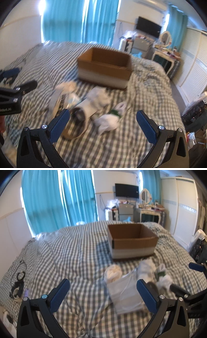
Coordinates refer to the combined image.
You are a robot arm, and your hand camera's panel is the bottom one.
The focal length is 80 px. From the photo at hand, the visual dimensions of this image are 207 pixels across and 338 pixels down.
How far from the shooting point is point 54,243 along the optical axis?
467 mm

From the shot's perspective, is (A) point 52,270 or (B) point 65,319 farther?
(A) point 52,270

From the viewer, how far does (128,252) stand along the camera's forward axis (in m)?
0.313

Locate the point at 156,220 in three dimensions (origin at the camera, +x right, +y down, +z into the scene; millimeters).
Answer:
(1685, -1134, 1870)

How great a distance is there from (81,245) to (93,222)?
335mm

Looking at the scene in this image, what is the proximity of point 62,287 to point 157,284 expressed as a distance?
28.0 cm

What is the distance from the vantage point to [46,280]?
0.242m

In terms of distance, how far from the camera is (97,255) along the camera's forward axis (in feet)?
1.283

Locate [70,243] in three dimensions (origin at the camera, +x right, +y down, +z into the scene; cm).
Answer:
(-20.6, -8.7, 47.4)

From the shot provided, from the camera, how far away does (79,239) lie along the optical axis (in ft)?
1.675

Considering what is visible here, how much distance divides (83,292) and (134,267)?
0.216 metres

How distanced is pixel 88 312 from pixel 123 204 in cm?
210.8

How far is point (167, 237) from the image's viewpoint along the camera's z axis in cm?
41.8

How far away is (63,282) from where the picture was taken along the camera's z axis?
8.8cm

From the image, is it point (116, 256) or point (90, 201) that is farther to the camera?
point (90, 201)

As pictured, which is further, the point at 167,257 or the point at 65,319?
the point at 167,257

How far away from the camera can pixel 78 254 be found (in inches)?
15.80
